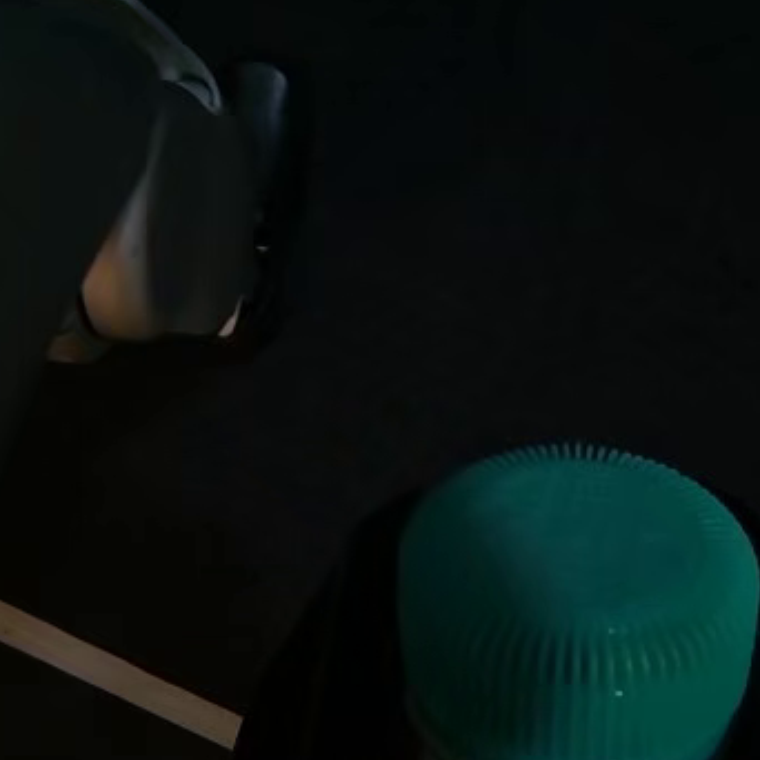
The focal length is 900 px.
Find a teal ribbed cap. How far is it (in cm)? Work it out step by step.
Pixel: (578, 585)
Endpoints: (401, 626), (754, 626)
Span in pixels = 754 - 401 = 353 px
Actual span ≈ 2.7 cm
Depth = focal length * actual span / span in pixels = 900 * 2.7 / 353 = 6.9 cm
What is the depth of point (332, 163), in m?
0.579
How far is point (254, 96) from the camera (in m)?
0.566
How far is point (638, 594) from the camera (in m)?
0.066
